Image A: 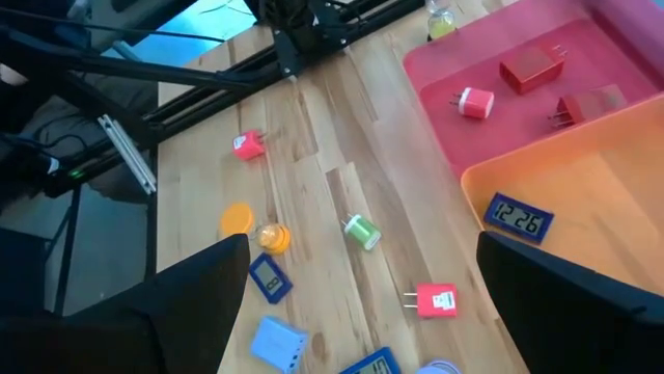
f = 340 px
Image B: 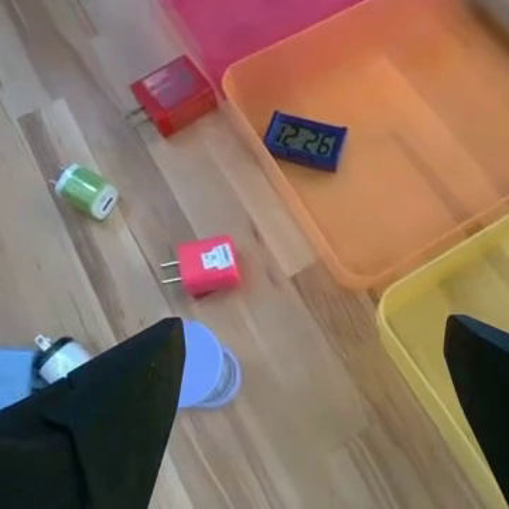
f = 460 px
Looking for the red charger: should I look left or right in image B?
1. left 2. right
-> 1
